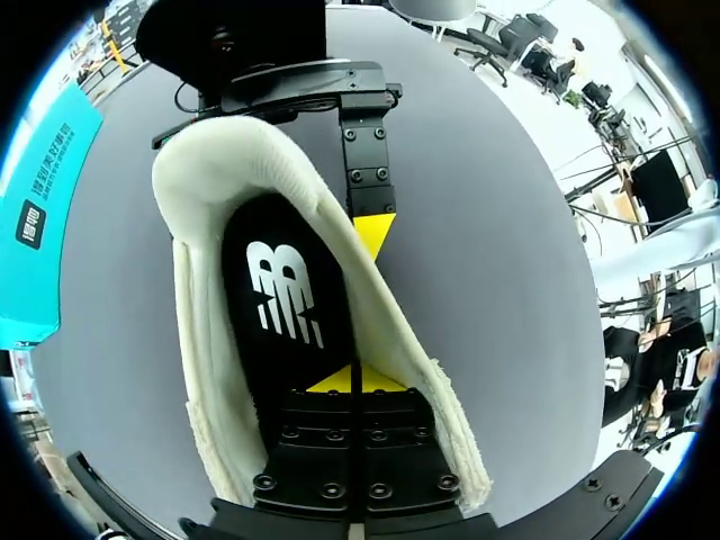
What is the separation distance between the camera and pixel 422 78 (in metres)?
0.227

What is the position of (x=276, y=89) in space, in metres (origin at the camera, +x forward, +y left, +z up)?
(0.076, 0.036, 0.081)

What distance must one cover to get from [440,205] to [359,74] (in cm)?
12.9

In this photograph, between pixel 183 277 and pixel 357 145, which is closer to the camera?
pixel 183 277

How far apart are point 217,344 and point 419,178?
18.7cm

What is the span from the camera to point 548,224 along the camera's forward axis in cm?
20.1

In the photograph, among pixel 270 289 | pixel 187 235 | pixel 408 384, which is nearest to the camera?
pixel 187 235

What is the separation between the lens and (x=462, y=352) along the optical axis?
0.160m

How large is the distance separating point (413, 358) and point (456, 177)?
177 mm

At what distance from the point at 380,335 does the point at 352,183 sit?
0.067 meters

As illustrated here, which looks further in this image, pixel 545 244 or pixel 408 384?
pixel 545 244

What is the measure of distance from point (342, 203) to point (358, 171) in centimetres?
7.2

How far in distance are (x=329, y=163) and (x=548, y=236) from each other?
23.9 centimetres

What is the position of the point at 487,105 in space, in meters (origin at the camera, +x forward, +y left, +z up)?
(0.235, -0.185, 0.243)

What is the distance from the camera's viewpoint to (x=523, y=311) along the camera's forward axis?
17.4cm

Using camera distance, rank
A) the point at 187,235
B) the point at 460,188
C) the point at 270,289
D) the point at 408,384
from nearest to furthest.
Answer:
the point at 187,235 < the point at 408,384 < the point at 270,289 < the point at 460,188

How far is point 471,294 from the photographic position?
170mm

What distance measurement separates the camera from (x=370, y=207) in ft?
0.338

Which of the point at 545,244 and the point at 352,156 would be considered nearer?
the point at 352,156

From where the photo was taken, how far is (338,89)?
7.9cm

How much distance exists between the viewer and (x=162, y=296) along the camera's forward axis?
5.46 inches

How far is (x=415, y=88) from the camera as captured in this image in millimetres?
218

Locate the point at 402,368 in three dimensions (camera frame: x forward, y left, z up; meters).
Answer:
(0.091, -0.018, -0.038)
